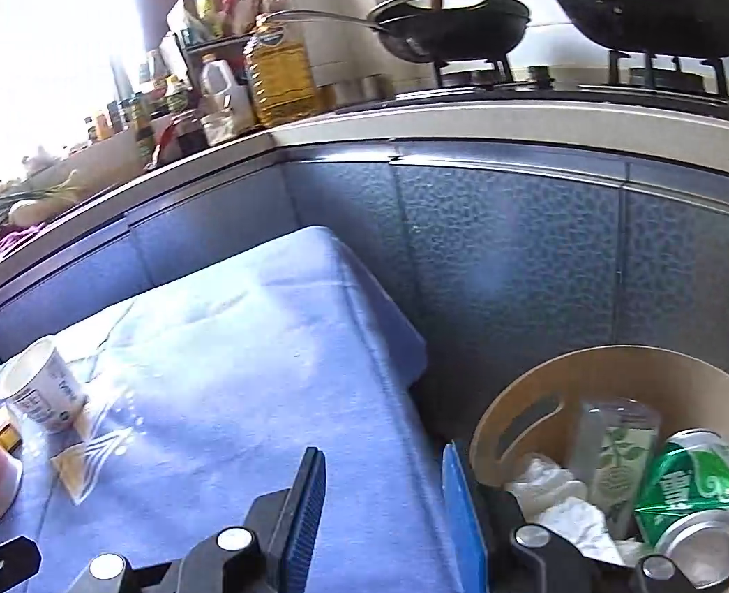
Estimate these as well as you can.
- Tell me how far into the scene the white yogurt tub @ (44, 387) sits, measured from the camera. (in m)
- 0.255 metres.
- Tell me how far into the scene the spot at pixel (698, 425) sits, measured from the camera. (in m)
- 0.233 metres.
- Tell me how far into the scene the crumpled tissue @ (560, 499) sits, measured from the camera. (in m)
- 0.231 metres.
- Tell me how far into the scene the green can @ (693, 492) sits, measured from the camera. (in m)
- 0.197 metres.
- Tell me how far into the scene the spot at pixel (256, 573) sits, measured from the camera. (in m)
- 0.067 metres.
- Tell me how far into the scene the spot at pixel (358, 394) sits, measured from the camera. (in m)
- 0.228 metres.
